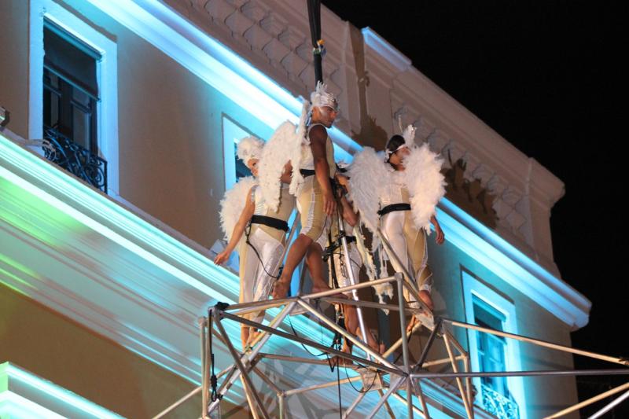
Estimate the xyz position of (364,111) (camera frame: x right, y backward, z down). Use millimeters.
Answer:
(496, -16078, -977)

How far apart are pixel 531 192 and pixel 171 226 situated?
6154 millimetres

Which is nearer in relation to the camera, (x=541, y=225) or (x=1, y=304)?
(x=1, y=304)

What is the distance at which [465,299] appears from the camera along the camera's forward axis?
16.6m

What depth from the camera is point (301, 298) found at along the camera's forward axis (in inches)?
422

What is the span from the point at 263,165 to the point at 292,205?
42 cm

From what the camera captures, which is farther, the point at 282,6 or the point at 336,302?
the point at 282,6

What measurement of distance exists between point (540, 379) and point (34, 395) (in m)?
7.48

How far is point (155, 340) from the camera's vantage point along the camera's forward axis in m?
12.3

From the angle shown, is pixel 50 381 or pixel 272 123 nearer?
pixel 50 381

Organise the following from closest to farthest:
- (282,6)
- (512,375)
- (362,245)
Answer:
(512,375)
(362,245)
(282,6)

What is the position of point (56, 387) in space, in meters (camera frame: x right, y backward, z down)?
(-1.79, -11.23, 1.24)

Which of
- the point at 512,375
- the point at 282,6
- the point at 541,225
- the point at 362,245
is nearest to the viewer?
the point at 512,375

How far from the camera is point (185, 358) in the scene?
490 inches

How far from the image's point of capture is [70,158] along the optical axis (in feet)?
41.9

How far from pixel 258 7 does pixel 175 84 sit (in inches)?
58.4

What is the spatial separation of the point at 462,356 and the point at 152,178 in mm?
2975

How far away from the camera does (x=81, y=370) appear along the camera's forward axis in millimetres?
11633

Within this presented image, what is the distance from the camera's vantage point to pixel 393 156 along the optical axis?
13492 mm

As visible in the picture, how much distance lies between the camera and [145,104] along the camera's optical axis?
44.7 ft

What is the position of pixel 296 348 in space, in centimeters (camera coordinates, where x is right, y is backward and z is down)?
(-15, -1348, 116)

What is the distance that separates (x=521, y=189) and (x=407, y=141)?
4.85 meters

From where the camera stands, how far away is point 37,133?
12.4 meters
